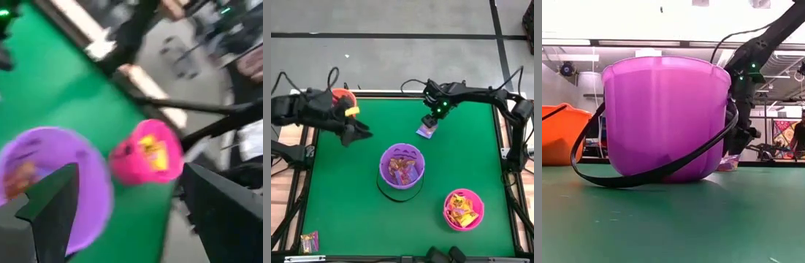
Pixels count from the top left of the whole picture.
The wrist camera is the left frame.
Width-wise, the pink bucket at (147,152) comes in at 7 in.
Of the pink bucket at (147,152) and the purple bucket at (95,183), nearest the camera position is the purple bucket.
